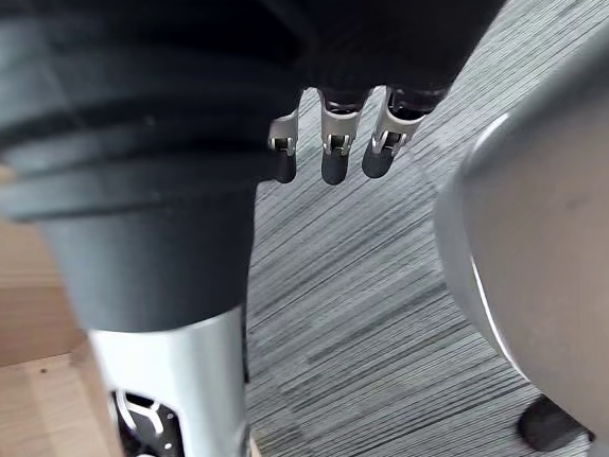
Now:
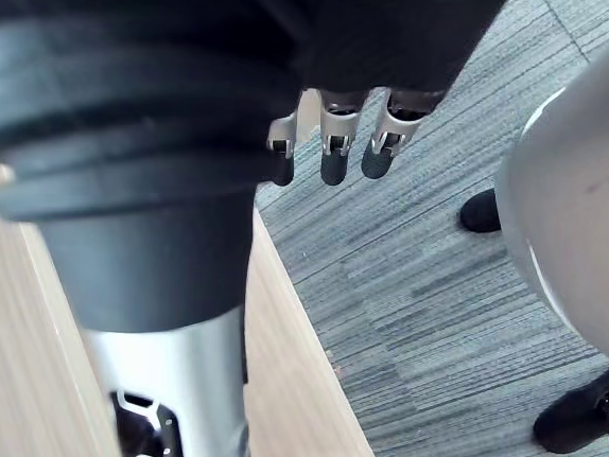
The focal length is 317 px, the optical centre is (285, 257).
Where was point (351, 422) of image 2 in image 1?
out of view
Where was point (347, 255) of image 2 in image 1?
[255, 325]
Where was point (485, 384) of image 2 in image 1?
[370, 443]
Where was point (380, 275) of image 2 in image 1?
[282, 343]
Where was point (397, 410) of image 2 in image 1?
out of view
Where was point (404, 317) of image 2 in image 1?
[304, 382]
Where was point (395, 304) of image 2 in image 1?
[295, 370]
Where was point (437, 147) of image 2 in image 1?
[318, 233]
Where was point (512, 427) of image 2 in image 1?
out of view
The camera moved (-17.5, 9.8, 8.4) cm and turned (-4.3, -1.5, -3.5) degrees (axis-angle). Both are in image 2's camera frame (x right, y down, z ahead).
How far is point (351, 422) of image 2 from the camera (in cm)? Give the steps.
In image 1: out of view, so can't triangulate
Depth ≈ 60.0 cm
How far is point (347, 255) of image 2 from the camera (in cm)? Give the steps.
In image 1: (255, 325)
Lens distortion: small
Without the rotation = (255, 325) rotated by (4.3, 1.5, 3.5) degrees = (260, 299)
Disparity in x = 260 - 347 = -87 px
Pixels from centre = 260 - 285 = -25 px
Depth = (focal length · move right - pixels from centre · move ahead) / disparity = (317 · (-17.5) - (-25) · 8.4) / (-87) = (-5547.5 - (-210)) / (-87) = -5337.5 / (-87) = 61.4 cm
